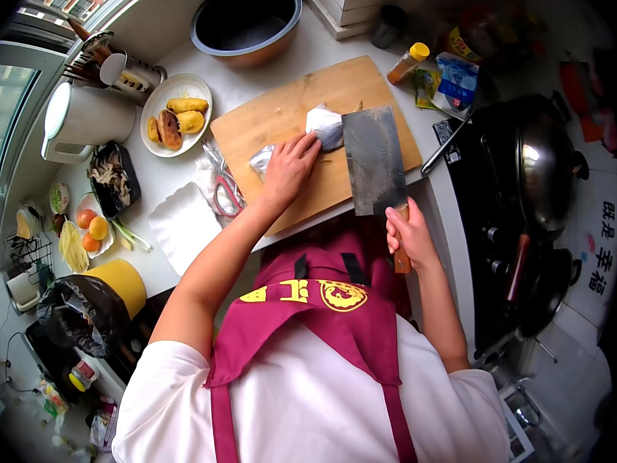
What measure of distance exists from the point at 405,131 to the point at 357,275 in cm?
32.1

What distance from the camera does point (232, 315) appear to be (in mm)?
254

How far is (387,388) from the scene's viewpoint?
17.3 centimetres

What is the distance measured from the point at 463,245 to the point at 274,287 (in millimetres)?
509

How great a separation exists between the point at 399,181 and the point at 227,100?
40.6 cm

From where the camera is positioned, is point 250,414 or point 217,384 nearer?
point 250,414

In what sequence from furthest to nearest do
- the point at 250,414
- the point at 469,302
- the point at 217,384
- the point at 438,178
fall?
the point at 469,302 > the point at 438,178 > the point at 217,384 > the point at 250,414

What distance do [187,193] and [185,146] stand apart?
109 mm

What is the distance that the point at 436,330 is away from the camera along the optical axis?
1.134 ft

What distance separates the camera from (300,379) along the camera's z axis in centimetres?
20.0

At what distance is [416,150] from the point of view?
0.466 m

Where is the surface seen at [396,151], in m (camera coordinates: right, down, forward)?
(0.150, -0.136, 0.370)

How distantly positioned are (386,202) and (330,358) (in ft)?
0.923

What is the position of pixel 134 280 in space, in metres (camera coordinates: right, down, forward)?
(-0.452, 0.128, 0.485)

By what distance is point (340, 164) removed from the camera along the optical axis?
46.9 centimetres

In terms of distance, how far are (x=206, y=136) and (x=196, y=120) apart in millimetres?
46

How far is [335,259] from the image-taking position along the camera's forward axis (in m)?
0.466

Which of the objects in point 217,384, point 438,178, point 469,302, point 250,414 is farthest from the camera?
point 469,302

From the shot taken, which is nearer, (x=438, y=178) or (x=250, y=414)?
(x=250, y=414)

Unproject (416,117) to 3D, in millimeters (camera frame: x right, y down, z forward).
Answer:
(251, -263, 463)

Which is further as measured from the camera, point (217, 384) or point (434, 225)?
point (434, 225)

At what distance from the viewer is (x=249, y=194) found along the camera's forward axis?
477 millimetres

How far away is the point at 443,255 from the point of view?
57.7 centimetres
